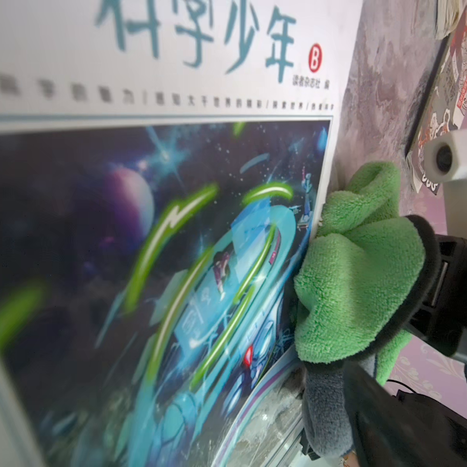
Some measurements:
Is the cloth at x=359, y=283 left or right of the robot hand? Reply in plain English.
Pretty sure it's right.
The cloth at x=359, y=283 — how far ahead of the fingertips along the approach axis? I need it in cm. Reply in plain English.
Still 6.5 cm.
